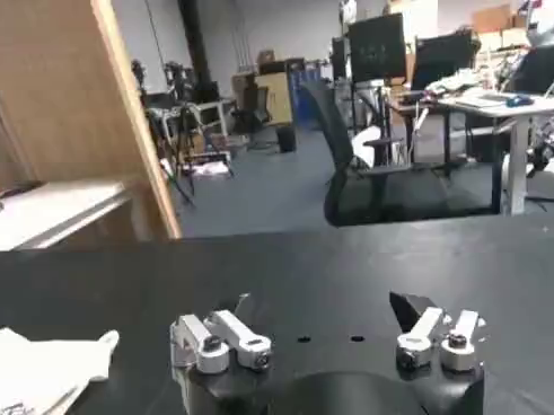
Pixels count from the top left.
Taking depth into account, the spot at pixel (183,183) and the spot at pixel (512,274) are 4380 mm apart.
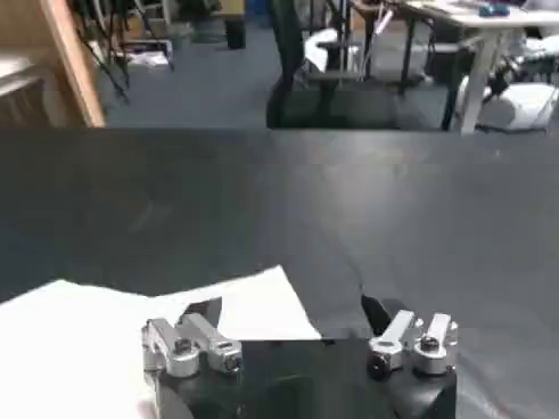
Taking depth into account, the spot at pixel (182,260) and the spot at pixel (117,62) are 4488 mm apart.
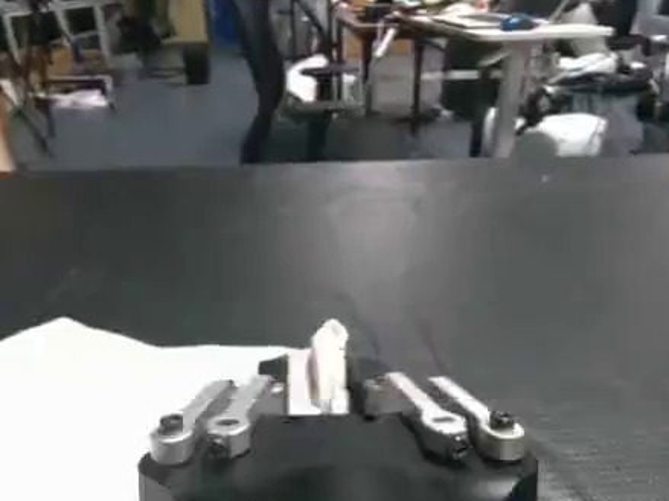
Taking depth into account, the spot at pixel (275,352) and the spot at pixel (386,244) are 135 mm apart.
